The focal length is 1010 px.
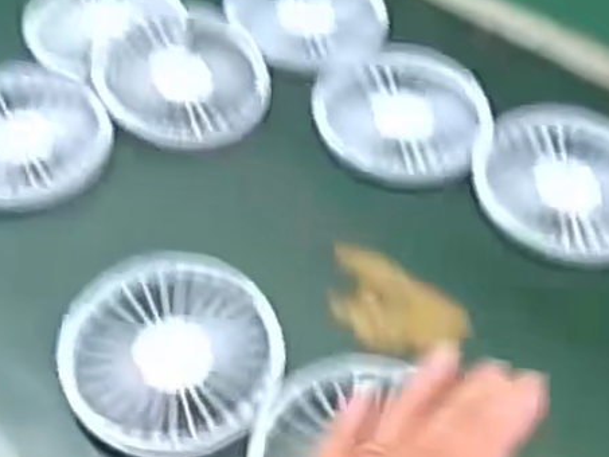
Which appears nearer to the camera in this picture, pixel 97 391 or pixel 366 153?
pixel 97 391

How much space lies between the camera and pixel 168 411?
1.318ft

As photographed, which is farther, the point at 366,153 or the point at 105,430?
the point at 366,153

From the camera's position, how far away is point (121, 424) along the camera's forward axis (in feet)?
1.302

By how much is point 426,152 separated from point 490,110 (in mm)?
41

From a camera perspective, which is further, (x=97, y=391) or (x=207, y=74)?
(x=207, y=74)

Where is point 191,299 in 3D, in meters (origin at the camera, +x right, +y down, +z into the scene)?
(-0.048, 0.030, 0.431)

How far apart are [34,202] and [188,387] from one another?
0.443ft

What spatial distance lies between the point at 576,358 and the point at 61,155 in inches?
10.26

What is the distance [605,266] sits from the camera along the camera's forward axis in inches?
18.55

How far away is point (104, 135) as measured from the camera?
0.500 m

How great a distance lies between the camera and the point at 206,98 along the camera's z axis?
1.712ft

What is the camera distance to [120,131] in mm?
502

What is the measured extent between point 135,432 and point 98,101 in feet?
0.609

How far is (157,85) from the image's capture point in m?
0.519

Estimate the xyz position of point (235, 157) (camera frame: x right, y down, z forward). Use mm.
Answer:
(-35, -36, 510)

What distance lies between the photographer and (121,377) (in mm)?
408

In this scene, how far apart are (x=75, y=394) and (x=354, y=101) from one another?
0.703 ft

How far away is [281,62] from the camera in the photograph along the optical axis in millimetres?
542

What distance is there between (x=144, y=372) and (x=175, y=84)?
174mm

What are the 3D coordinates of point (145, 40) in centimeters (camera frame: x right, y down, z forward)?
(-8.5, -10.0, 53.7)
